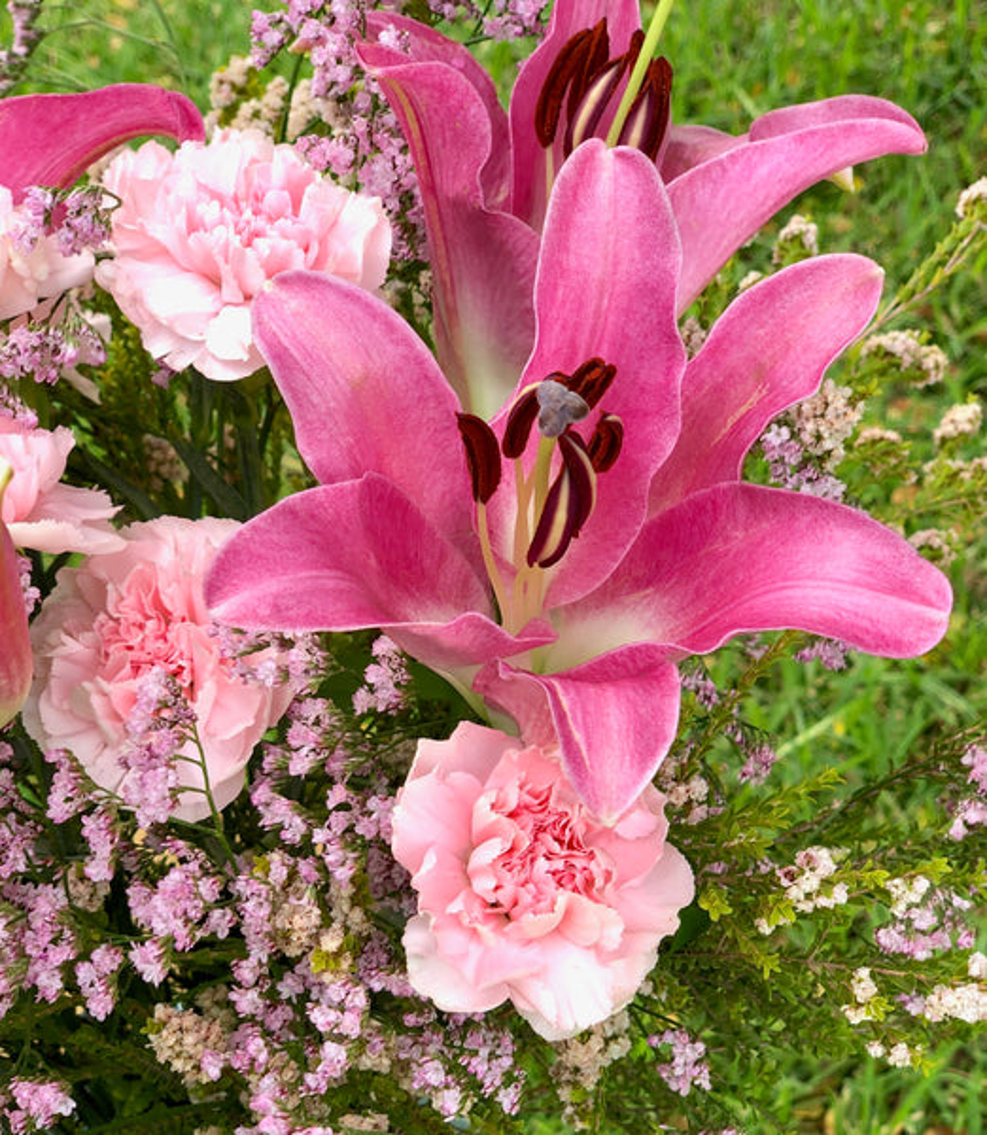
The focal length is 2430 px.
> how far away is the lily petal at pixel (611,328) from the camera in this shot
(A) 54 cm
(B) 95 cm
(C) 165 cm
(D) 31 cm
A
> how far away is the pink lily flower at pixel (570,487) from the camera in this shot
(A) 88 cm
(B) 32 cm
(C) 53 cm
C
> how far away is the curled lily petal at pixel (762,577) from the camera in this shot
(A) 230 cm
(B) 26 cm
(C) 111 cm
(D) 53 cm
D
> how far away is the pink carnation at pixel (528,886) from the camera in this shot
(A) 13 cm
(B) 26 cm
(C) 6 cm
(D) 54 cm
D
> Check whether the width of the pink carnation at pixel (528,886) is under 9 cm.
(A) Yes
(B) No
A
